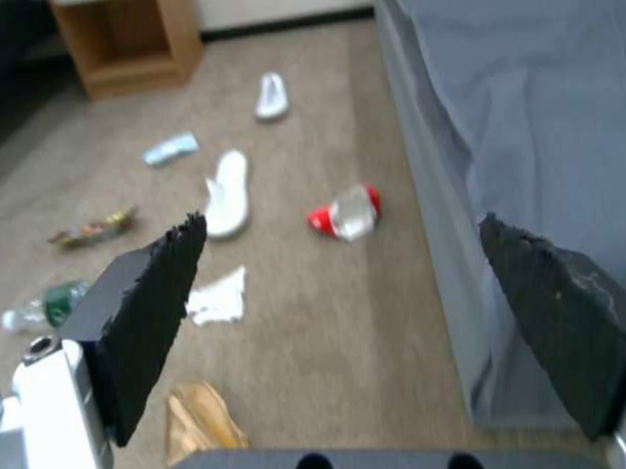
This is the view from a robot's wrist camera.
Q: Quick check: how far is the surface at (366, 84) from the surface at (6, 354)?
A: About 42.5 inches.
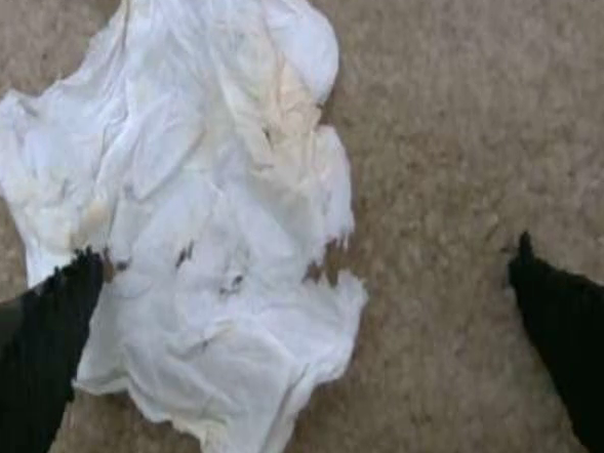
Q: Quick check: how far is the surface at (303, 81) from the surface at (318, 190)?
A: About 1.0 inches.
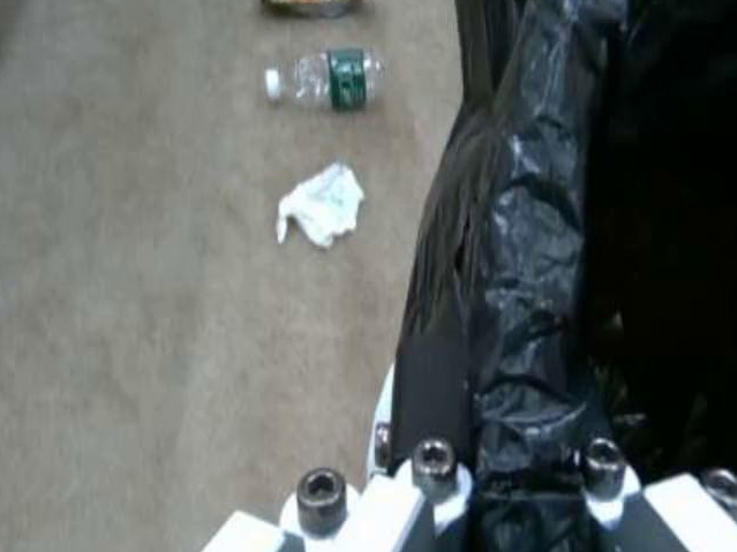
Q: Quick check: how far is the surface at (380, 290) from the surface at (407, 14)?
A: About 19.4 inches.
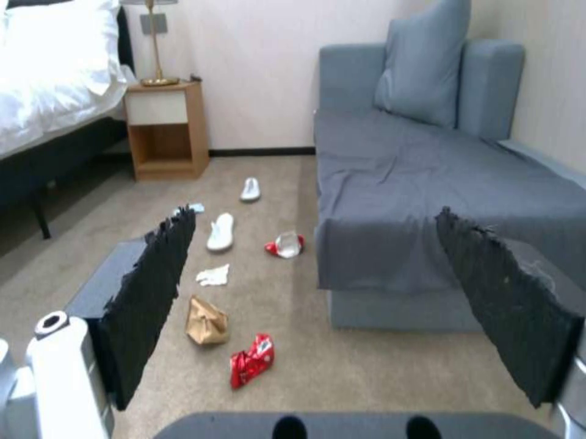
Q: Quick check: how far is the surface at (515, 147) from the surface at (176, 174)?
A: About 69.7 inches.
